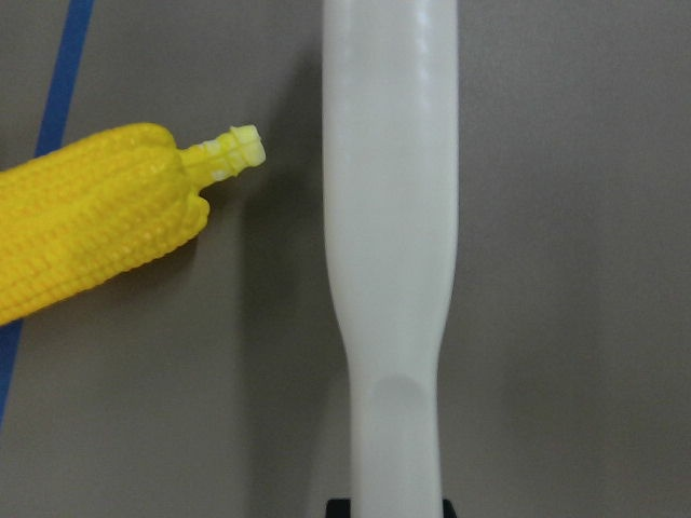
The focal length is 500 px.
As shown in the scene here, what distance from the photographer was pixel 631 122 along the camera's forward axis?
0.235 m

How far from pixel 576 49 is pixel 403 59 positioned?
15.6 centimetres

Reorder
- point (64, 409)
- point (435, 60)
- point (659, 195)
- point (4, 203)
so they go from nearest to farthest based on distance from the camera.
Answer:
point (435, 60)
point (4, 203)
point (64, 409)
point (659, 195)

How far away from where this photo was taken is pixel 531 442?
221 mm

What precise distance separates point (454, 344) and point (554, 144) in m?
0.104

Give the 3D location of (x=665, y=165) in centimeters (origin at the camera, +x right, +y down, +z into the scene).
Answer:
(15.1, -4.3, 23.5)

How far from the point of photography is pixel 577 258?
0.750 feet

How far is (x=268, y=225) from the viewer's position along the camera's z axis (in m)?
0.219

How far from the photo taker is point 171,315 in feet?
0.700

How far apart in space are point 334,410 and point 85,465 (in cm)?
10.5

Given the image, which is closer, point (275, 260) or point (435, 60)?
point (435, 60)

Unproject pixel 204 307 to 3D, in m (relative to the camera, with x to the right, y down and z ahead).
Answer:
(-0.061, 0.021, 0.215)

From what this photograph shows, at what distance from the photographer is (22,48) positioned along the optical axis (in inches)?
8.51

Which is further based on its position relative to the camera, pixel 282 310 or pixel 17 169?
pixel 282 310

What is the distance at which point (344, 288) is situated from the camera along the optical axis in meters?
0.125

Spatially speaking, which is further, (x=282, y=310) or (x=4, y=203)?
(x=282, y=310)

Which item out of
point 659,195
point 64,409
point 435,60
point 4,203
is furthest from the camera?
point 659,195

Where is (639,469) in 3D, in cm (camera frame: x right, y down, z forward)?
(13.2, 9.6, 22.5)

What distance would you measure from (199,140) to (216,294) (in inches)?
2.67

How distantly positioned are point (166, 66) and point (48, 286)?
10.8 cm

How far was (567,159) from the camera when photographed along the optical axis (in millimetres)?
231

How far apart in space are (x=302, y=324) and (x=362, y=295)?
0.100 metres

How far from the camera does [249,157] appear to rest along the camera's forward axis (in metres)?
0.195
